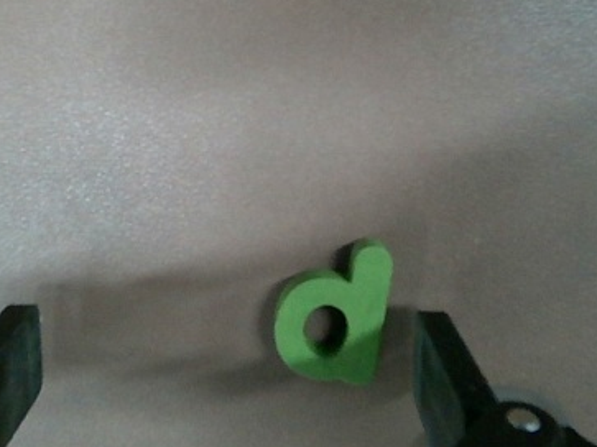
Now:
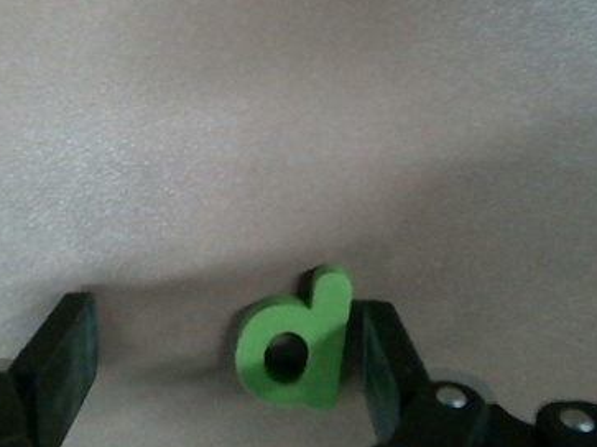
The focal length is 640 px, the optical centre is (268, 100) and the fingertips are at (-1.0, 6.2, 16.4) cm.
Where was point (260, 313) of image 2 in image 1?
[299, 286]
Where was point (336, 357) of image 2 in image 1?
[375, 330]
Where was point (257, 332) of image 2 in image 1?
[296, 306]
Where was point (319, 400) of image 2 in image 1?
[358, 373]
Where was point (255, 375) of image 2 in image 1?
[293, 348]
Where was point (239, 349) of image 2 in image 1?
[277, 322]
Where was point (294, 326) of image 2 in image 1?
[332, 299]
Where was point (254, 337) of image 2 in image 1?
[292, 311]
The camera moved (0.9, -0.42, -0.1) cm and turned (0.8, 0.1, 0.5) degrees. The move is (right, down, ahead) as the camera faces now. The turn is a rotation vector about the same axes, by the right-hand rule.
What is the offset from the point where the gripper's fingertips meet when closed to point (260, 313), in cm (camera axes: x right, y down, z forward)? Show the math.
Match in image 1: (299, 286)
Lens distortion: small
Corrected for the turn = (299, 286) rotated by (-0.8, -0.1, -0.5) degrees = (300, 295)
Shift in x = 300 - 260 = 40 px
Pixels from centre = 300 - 268 = 32 px
Depth = (focal length * move right - pixels from centre * move ahead) / shift = (640 * 0.9 - 32 * (-0.1)) / 40 = (576 - (-3.2)) / 40 = 579.2 / 40 = 14.5 cm
Right of the camera = (x - centre x) * depth / focal length = (260 - 268) * 14.5 / 640 = -0.2 cm
Down from the camera = (y - centre y) * depth / focal length = (313 - 100) * 14.5 / 640 = 4.8 cm
Offset = (right, down, depth) - fingertips = (-0.2, 4.8, 14.5) - (-1.0, 6.2, 16.4) = (0.8, -1.4, -1.9) cm
Between the fingers? maybe
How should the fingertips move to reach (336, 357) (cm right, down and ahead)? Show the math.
Match in image 1: (375, 330)
Lens distortion: small
Corrected for the turn = (375, 330) rotated by (-0.8, -0.1, -0.5) degrees = (376, 339)
Shift in x = 376 - 336 = 40 px
Pixels from centre = 376 - 268 = 108 px
Depth = (focal length * move right - pixels from centre * move ahead) / shift = (640 * 0.9 - 108 * (-0.1)) / 40 = (576 - (-10.8)) / 40 = 586.8 / 40 = 14.7 cm
Right of the camera = (x - centre x) * depth / focal length = (336 - 268) * 14.7 / 640 = 1.6 cm
Down from the camera = (y - centre y) * depth / focal length = (357 - 100) * 14.7 / 640 = 5.9 cm
Offset = (right, down, depth) - fingertips = (1.6, 5.9, 14.7) - (-1.0, 6.2, 16.4) = (2.6, -0.3, -1.7) cm
Between the fingers? maybe
